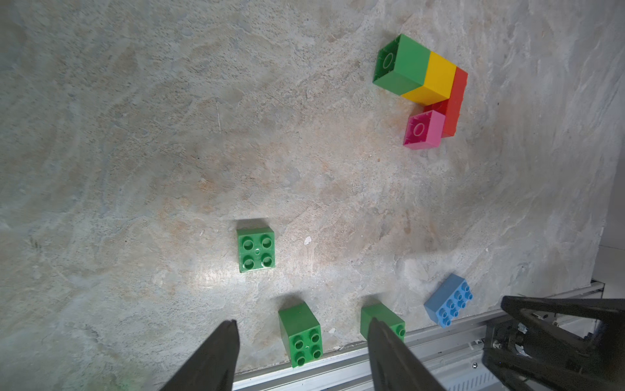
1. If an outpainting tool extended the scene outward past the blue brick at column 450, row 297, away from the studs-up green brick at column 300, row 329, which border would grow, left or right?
Right.
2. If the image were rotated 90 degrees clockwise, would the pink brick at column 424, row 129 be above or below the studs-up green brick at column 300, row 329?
Below.
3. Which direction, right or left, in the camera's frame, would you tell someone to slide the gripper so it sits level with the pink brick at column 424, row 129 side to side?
Right.
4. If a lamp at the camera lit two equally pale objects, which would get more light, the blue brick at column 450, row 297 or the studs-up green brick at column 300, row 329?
The studs-up green brick.
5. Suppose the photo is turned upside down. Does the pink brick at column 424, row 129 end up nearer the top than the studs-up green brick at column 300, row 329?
No.
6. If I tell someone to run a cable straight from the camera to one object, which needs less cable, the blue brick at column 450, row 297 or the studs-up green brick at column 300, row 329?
The studs-up green brick.
